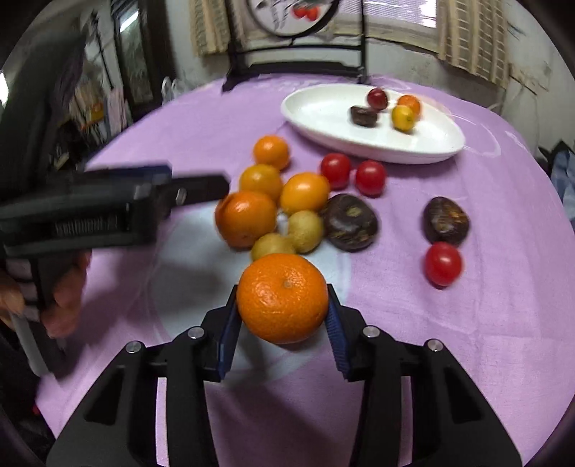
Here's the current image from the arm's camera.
How wide is the big round orange mandarin at [282, 292], for grasping purposes in centimetres?
4.2 cm
What is the depth value of the big round orange mandarin at [282, 292] in centimetres?
9.1 cm
